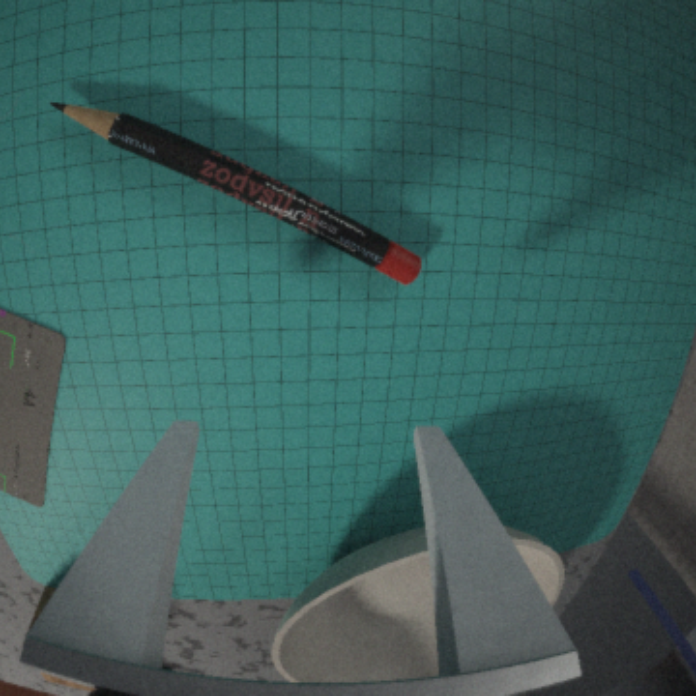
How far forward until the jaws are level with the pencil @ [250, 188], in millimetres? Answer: Approx. 41 millimetres.
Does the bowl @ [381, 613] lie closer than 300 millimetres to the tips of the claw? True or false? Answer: true
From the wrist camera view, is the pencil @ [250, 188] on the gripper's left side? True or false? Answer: true
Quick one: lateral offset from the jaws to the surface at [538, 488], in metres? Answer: 0.108 metres to the right, roughly.
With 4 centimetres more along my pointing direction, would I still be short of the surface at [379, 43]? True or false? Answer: true
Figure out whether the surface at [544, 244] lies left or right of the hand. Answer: I'd say right.
